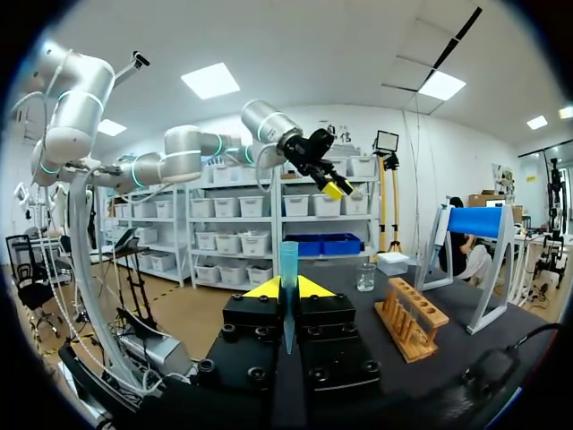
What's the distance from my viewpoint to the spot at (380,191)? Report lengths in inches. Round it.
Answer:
The spot at (380,191) sits about 74 inches away.
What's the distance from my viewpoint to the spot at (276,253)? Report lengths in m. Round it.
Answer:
Looks like 2.07 meters.
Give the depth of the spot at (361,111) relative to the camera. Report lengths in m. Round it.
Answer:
About 2.49 meters.
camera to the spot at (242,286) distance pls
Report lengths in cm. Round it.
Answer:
The depth is 213 centimeters.
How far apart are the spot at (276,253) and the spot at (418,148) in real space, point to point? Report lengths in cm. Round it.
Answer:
I'd say 265 centimeters.
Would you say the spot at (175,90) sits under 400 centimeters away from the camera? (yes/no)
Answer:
Yes.
